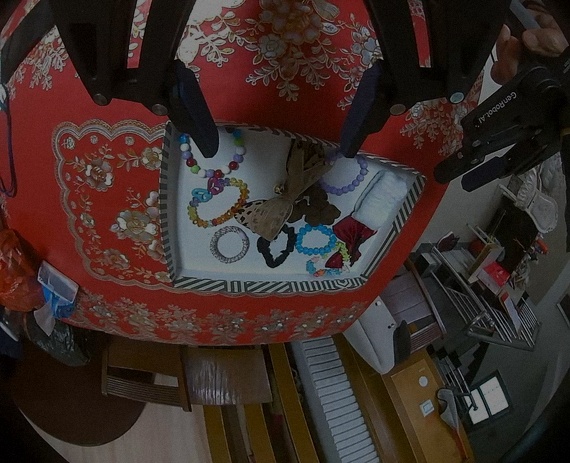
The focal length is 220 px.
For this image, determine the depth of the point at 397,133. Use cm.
about 25.2 centimetres
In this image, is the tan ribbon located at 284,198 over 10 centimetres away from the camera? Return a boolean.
true
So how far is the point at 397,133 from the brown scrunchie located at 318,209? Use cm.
about 15.0 centimetres
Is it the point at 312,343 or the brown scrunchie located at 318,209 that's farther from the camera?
the point at 312,343
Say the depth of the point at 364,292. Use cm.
about 46.8 centimetres
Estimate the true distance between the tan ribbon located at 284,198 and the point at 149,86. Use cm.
about 18.9 centimetres
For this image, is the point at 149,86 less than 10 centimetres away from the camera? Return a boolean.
true
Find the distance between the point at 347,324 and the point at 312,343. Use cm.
about 55.4 centimetres
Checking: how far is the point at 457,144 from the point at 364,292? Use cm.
about 38.0 centimetres
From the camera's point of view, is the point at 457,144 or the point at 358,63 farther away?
the point at 457,144
